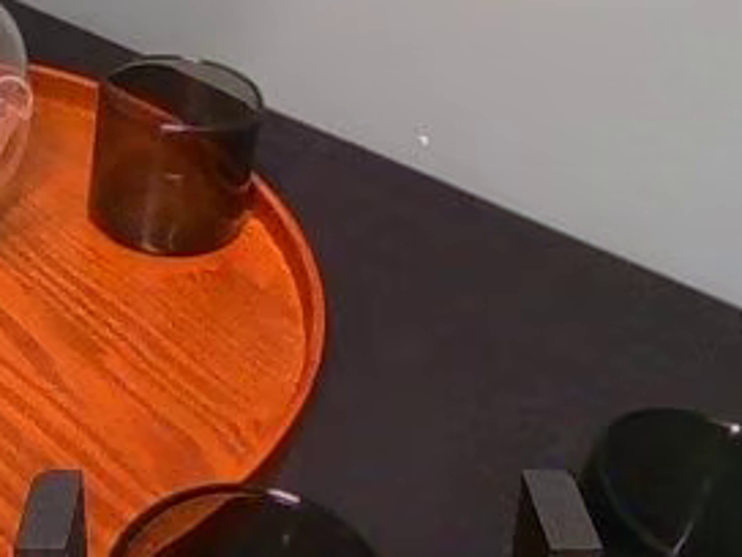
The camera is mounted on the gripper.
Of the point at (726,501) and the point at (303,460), the point at (726,501) is higher.
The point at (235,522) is 0.045 metres above the table.
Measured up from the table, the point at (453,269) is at 0.000 metres.
